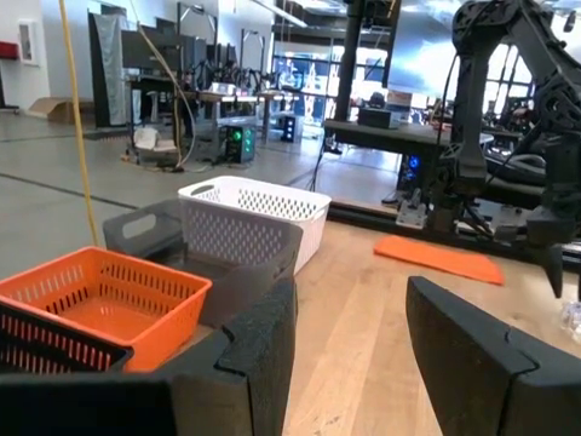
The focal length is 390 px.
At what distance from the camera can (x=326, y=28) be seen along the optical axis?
16.198 ft

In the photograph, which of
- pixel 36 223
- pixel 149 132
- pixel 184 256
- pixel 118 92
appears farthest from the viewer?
pixel 118 92

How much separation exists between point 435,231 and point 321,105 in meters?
4.867

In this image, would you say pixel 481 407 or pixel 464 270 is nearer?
pixel 481 407

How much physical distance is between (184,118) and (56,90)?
109.49 inches

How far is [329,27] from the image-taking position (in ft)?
16.219

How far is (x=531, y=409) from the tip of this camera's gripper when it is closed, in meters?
0.060

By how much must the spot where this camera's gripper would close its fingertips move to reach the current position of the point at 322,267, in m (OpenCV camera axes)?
(0.030, 0.051, 0.458)

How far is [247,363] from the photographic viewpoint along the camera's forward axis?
6.1 cm

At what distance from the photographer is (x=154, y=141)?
4745 mm

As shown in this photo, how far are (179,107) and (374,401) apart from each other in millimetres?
4853

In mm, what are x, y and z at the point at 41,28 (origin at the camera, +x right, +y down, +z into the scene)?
(-3630, -2770, 5923)

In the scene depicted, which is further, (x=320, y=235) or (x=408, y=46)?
(x=408, y=46)

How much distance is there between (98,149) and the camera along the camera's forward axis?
4966 millimetres

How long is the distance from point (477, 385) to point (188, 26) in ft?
18.407

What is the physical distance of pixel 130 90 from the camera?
4644 millimetres

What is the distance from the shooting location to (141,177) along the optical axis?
13.208ft

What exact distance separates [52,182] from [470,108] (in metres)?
3.785

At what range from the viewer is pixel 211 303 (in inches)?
15.32

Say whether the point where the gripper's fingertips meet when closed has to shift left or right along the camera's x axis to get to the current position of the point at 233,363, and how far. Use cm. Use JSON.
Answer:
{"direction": "left", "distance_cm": 2.5}

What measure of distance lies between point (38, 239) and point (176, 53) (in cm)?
277.6

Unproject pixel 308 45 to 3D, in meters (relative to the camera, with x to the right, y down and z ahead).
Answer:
(0.231, -2.222, 5.053)

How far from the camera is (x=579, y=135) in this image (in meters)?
0.446

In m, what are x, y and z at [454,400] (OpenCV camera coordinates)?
(0.032, 0.036, 0.075)

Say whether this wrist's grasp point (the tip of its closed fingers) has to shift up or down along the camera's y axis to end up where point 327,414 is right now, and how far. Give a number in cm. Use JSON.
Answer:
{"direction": "down", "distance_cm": 13.6}

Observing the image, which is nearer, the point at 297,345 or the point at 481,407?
the point at 481,407

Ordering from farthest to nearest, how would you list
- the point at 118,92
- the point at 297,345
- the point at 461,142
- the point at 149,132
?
the point at 118,92 → the point at 149,132 → the point at 461,142 → the point at 297,345
